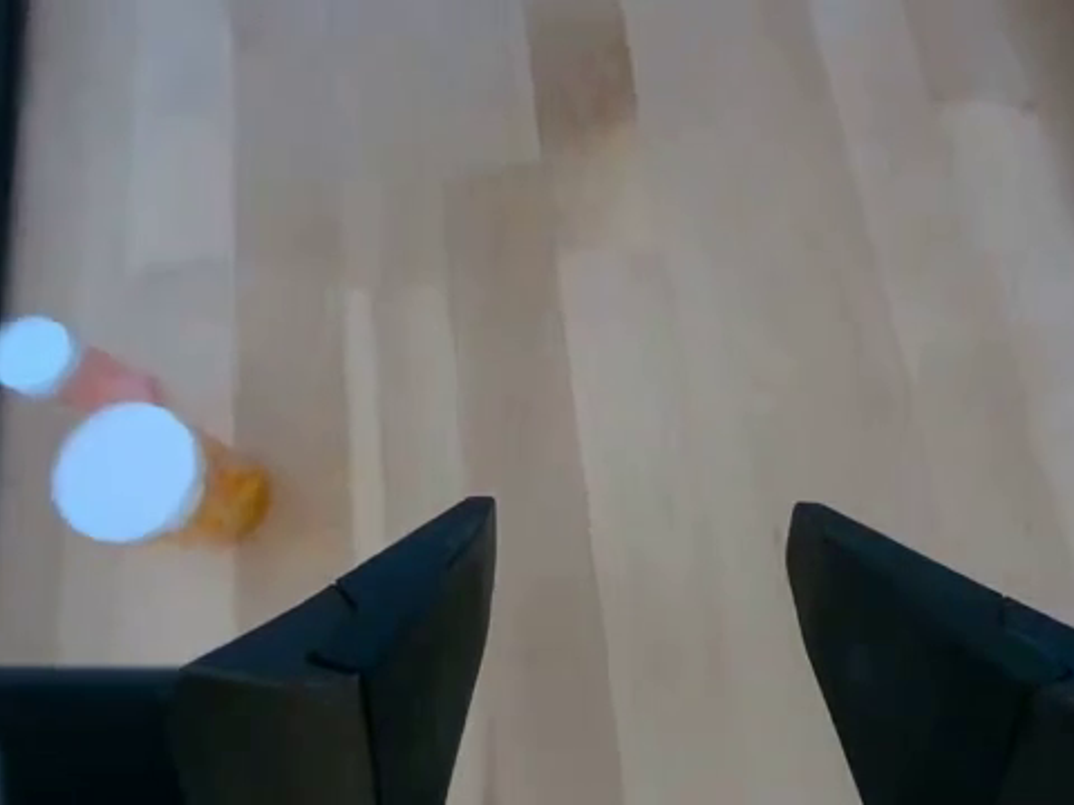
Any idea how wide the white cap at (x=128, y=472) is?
It measures about 4.7 cm.
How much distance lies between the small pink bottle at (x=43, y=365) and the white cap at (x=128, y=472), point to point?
My estimate is 5.3 cm.
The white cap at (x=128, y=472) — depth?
It's 22.7 cm away.
